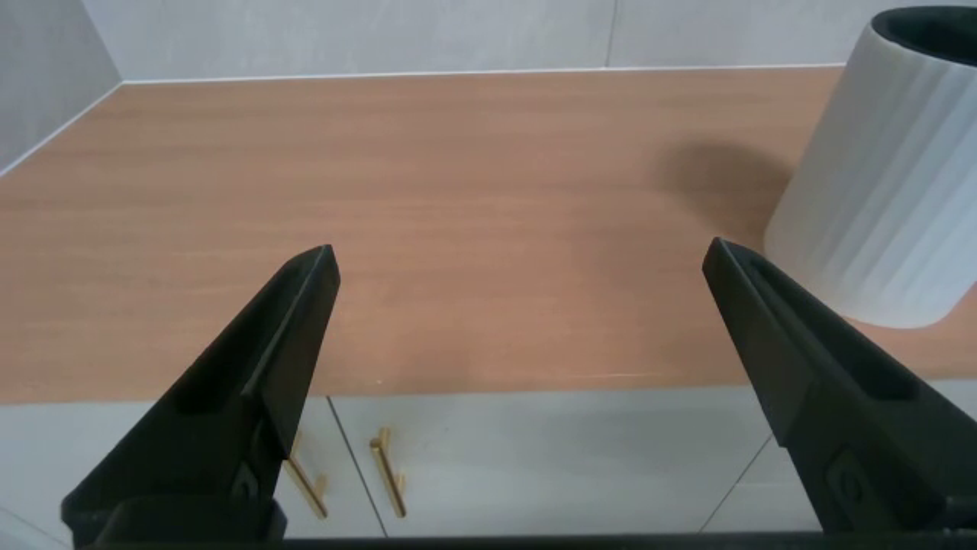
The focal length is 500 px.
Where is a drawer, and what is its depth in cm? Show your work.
Position in the image: (557, 463)
Edge pixels: (361, 468), (751, 459)
Size in pixels = sqrt((751 - 361)^2 + (468 - 459)^2) = 390 px
True size: about 37.3 cm
Depth = focal length * true size / size in pixels = 500 * 37.3 / 390 = 47.8 cm
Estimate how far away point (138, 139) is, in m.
0.634
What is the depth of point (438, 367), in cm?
36.1
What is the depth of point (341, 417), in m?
0.374
